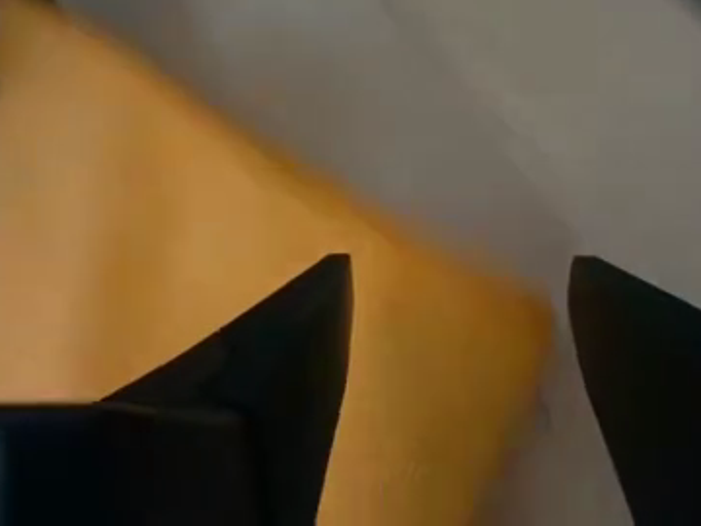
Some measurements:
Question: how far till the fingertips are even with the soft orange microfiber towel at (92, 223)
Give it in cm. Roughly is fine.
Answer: 6

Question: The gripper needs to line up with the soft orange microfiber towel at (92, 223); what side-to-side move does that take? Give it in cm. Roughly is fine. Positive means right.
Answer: -10

